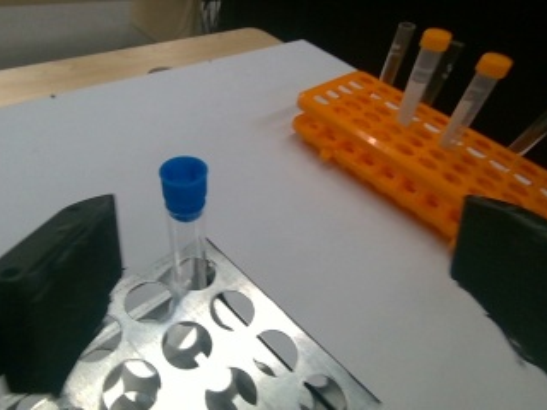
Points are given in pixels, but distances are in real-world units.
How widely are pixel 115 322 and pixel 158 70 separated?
39.9cm

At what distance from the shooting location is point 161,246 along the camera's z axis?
252 mm

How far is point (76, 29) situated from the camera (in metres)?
1.796

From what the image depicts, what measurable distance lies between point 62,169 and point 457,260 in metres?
0.281

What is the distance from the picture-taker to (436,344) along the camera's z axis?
25.4 centimetres

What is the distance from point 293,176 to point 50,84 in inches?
11.25

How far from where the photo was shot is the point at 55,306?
0.210 feet

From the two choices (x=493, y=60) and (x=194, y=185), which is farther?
(x=493, y=60)

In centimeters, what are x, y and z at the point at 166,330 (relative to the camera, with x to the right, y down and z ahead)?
(-4.1, 4.8, 13.8)

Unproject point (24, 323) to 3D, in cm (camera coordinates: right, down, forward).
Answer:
(-4.1, 2.0, 5.8)

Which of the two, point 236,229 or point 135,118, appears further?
point 135,118

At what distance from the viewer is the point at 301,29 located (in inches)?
51.75

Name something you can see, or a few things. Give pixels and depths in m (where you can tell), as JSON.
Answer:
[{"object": "blue-capped tube", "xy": [185, 224], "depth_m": 0.136}, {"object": "clear uncapped tube", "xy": [397, 52]}]

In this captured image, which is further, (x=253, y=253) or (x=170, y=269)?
(x=253, y=253)

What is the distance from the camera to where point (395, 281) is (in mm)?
285

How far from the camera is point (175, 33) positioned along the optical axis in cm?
180.1

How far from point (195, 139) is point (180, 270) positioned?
21.4 cm

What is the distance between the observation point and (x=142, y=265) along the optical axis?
0.782 feet
